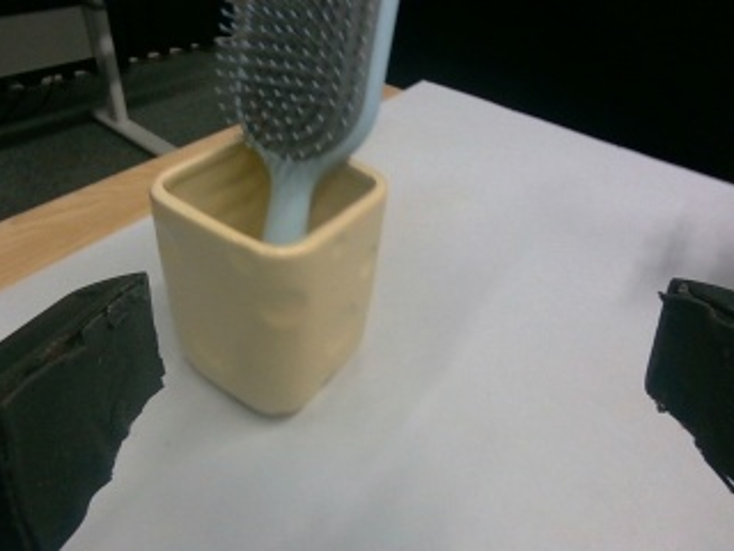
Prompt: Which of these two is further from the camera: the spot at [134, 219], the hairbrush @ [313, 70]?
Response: spot at [134, 219]

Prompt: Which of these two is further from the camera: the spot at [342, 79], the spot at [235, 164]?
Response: spot at [235, 164]

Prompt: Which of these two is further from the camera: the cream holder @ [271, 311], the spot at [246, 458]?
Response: spot at [246, 458]

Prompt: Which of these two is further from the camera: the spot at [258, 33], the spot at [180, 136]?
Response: spot at [180, 136]

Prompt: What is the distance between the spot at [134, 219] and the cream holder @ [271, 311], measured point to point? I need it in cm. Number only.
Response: 25.4

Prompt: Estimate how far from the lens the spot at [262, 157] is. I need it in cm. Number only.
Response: 23.2

